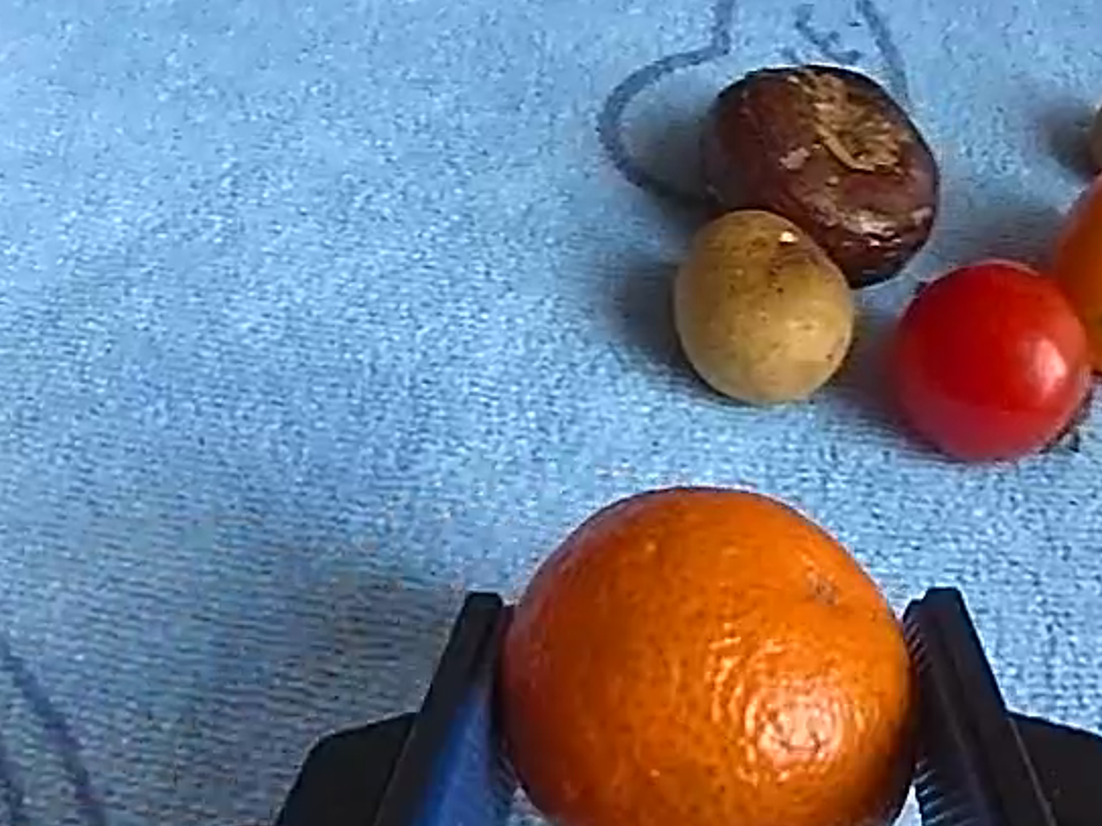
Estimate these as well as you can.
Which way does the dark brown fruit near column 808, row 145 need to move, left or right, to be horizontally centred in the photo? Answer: left
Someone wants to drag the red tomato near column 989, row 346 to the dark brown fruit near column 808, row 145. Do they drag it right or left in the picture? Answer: left
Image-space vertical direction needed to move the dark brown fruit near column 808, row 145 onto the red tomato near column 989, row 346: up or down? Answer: down
